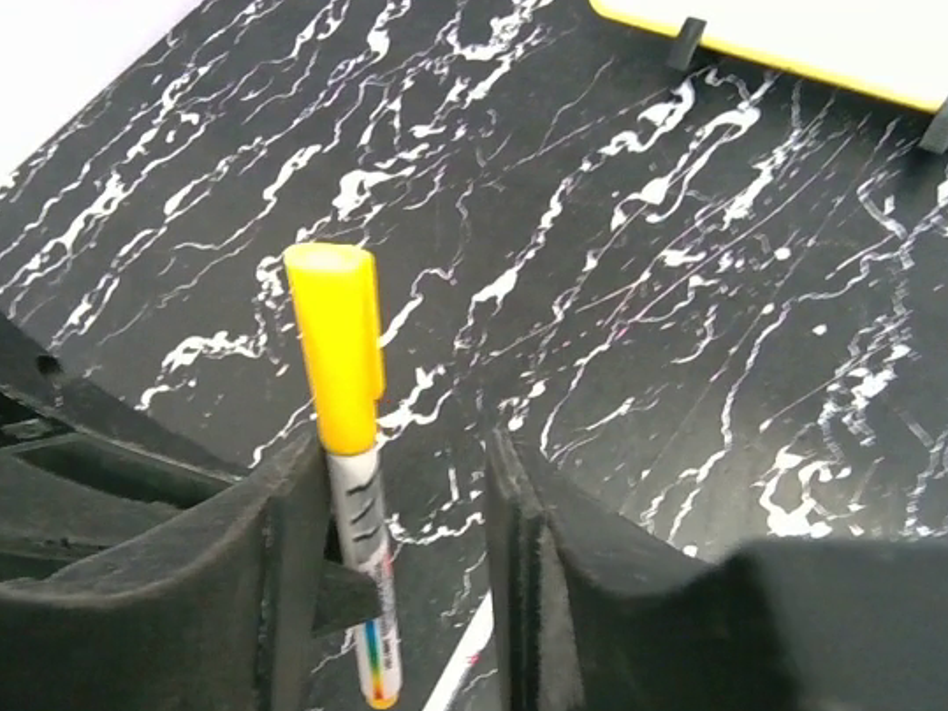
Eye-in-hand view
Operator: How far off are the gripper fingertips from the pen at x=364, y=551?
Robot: 2.6 cm.
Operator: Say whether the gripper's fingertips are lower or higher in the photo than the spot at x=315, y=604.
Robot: Higher.
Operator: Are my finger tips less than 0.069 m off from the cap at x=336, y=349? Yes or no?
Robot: Yes.
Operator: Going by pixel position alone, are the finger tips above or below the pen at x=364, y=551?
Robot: Above.
